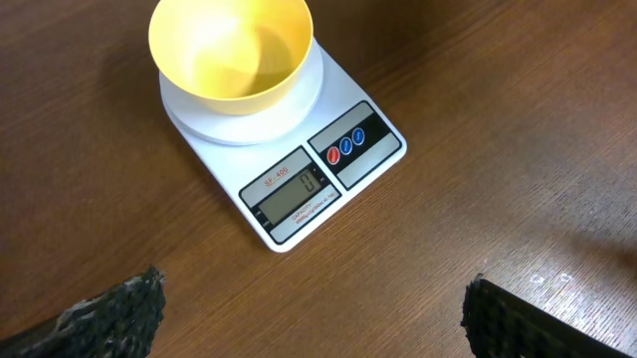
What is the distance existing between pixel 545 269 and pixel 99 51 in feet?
1.555

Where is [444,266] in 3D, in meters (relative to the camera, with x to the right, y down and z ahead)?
(0.108, 0.074, 0.277)

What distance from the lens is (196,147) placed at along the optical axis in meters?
0.274

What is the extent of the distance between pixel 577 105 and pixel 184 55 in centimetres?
38.5

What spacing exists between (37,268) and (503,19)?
0.514 m

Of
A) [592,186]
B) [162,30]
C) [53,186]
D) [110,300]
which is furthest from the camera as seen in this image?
[592,186]

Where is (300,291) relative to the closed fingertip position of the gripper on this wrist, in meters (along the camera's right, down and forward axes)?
(-0.015, 0.059, 0.170)

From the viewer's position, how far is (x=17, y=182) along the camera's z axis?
0.282m

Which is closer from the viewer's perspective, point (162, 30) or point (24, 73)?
point (162, 30)

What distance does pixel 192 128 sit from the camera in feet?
0.875

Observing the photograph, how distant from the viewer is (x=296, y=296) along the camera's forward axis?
0.867 feet

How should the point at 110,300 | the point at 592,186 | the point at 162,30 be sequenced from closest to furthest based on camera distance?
the point at 110,300, the point at 162,30, the point at 592,186

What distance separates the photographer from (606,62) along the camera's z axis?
348 mm

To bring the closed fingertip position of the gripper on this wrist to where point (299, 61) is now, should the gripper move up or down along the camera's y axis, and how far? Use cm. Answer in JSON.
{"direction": "up", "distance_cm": 13.0}

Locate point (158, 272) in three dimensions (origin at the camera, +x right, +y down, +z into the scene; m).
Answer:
(-0.132, 0.077, 0.264)

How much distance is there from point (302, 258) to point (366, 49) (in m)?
0.223

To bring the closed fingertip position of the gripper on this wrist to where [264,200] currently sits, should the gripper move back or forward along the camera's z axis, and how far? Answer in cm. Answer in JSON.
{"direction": "forward", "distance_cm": 17.1}

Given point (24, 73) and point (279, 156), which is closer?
point (279, 156)

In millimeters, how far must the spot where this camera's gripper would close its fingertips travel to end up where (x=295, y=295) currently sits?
181

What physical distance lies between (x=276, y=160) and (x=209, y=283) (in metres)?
0.115

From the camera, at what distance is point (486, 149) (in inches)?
12.24

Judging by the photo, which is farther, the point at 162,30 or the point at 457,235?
the point at 457,235

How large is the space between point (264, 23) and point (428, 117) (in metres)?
0.177

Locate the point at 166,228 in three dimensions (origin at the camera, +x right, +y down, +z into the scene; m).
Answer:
(-0.130, 0.042, 0.275)

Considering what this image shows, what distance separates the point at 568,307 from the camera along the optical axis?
0.272 m

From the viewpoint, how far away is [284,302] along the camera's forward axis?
26.2 cm

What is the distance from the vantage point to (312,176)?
27.5cm
